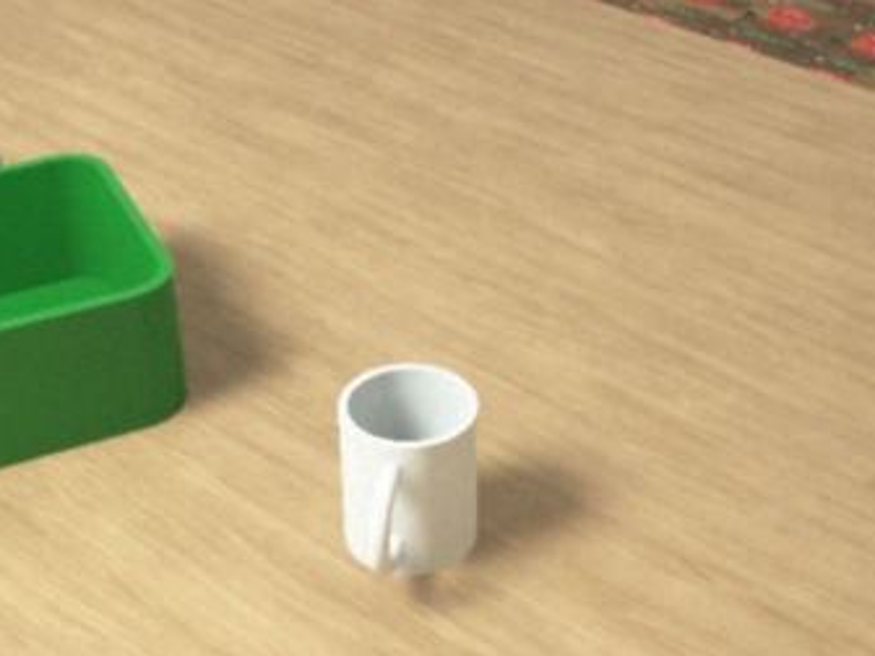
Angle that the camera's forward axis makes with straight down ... 56 deg
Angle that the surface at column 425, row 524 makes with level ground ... 90 deg
